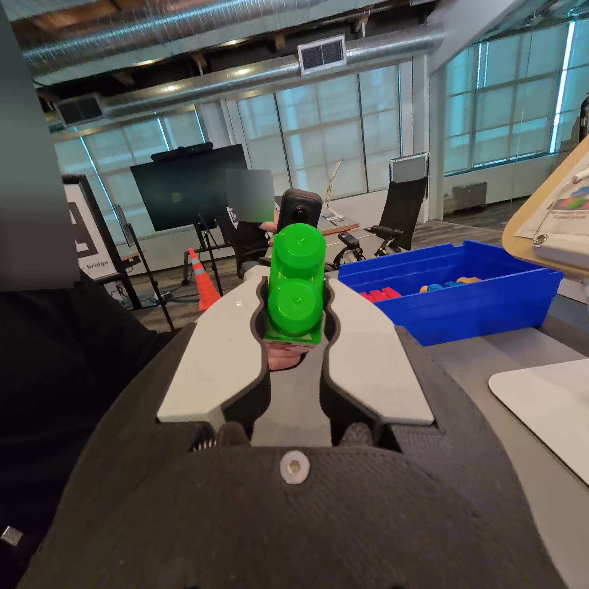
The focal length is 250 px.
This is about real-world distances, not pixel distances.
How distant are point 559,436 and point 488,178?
5952 millimetres

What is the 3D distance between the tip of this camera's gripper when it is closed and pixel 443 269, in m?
0.518

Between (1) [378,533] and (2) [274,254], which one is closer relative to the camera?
(1) [378,533]

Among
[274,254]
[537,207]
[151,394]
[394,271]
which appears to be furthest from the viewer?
[394,271]

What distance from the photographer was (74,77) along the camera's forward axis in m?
2.874

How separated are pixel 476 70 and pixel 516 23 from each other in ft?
2.061

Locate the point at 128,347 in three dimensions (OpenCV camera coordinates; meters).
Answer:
(-0.239, 0.076, 0.355)

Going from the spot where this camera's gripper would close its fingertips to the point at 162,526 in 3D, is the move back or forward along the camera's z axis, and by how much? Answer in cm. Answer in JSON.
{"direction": "back", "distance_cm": 10.3}

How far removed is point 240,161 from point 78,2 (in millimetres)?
1925

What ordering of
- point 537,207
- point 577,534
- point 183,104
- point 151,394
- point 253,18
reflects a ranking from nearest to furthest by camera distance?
point 151,394, point 577,534, point 537,207, point 253,18, point 183,104

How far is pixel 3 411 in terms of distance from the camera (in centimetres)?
21.3

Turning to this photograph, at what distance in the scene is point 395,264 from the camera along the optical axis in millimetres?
541

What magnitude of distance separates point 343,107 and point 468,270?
522.1cm

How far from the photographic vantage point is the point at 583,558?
0.165 metres

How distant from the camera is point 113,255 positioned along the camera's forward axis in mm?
783

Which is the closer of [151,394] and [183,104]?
[151,394]

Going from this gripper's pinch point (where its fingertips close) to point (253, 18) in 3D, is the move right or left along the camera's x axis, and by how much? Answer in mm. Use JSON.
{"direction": "left", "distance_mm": 420}

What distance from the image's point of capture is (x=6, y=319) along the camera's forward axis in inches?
9.38

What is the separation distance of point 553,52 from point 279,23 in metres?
4.778

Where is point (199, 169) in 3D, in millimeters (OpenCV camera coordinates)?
(-1387, -1827, 3621)

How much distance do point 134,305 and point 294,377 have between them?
3.700 meters

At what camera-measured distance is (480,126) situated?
4484 mm

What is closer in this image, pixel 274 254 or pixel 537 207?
pixel 274 254

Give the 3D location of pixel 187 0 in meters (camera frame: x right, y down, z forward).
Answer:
(-1.029, -2.841, 2.385)

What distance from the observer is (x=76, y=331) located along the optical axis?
0.997ft

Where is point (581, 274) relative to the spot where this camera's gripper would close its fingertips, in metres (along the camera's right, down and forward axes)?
(0.243, -0.010, 0.064)

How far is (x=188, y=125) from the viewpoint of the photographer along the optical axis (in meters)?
4.399
